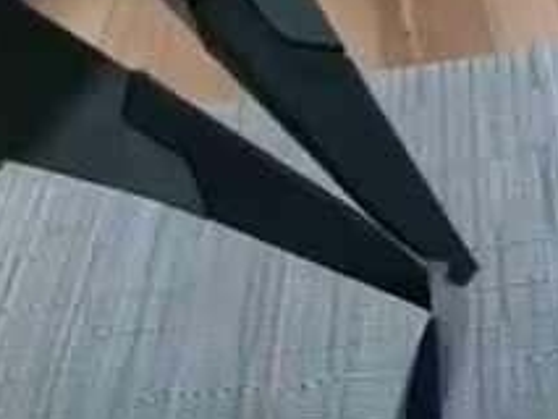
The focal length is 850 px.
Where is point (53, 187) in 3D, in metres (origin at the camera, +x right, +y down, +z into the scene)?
(-0.074, -0.006, 0.290)

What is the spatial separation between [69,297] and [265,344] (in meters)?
0.069

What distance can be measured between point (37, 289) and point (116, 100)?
0.540 feet

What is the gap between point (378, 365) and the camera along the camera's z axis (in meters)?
0.198

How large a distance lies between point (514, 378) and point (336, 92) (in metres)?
0.100

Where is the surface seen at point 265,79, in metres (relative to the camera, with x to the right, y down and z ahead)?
(-0.001, -0.016, 0.109)

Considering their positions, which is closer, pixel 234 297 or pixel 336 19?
pixel 234 297

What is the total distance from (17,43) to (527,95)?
0.175 metres

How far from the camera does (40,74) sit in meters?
0.103

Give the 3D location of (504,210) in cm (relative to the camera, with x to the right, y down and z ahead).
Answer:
(5.8, 0.1, 21.8)

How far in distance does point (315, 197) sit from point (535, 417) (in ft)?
0.300

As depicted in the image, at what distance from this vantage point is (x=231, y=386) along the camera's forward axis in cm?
20.9

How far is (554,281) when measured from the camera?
0.198m

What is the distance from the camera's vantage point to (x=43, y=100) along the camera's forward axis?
4.12 inches

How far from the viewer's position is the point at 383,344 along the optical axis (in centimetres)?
20.2

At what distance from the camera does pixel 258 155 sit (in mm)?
112

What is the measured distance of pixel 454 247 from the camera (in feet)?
0.385

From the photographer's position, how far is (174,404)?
21.1 centimetres
